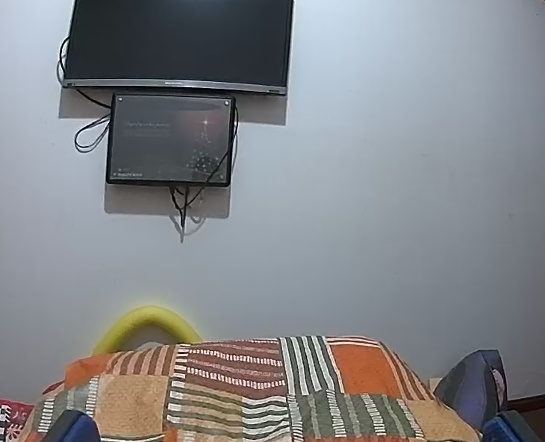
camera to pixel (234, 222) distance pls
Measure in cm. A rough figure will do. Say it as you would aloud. One hundred fifty-two centimetres
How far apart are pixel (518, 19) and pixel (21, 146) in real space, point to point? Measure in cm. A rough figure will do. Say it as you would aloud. Two hundred four centimetres
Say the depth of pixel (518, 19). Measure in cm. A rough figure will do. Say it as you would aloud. One hundred sixty-nine centimetres
